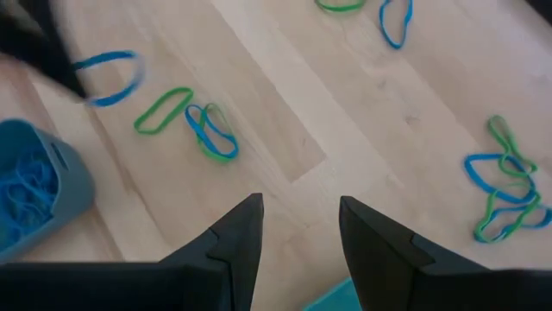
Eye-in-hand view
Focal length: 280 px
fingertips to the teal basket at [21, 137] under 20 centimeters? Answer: no
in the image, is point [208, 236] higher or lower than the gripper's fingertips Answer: lower
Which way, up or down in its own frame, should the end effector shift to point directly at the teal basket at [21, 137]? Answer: down
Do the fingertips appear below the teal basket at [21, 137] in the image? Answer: yes
